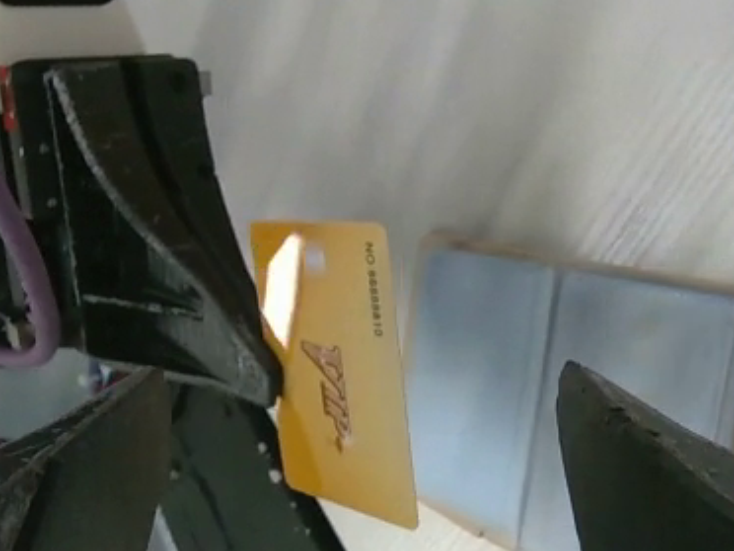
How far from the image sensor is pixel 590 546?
12.6 cm

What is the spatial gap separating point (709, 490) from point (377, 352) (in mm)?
125

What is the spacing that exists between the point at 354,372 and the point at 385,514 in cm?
4.2

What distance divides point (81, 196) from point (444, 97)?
144 millimetres

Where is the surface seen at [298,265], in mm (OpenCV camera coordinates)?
(-19, -3, 224)

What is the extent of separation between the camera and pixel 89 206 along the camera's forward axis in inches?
10.18

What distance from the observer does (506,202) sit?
282mm

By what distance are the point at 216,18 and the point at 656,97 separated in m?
0.318

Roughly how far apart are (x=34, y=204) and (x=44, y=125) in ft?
0.084

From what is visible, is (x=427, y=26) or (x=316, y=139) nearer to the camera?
(x=427, y=26)

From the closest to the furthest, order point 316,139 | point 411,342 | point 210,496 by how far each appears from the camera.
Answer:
1. point 411,342
2. point 316,139
3. point 210,496

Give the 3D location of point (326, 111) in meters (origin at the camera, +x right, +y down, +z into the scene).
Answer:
(-0.019, -0.079, 0.377)

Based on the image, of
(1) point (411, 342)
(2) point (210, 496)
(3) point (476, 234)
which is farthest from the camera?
(2) point (210, 496)

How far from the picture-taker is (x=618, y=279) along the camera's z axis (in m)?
0.239

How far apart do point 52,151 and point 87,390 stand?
391 mm

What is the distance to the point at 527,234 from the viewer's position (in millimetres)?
274

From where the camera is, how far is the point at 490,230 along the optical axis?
28.8 cm

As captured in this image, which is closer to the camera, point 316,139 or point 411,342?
point 411,342

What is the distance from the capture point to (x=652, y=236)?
0.771ft

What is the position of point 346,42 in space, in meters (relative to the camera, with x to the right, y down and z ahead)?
(-0.010, -0.110, 0.366)

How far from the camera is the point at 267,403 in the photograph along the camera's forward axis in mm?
237

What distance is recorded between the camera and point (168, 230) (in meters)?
0.247

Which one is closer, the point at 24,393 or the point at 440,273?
the point at 440,273
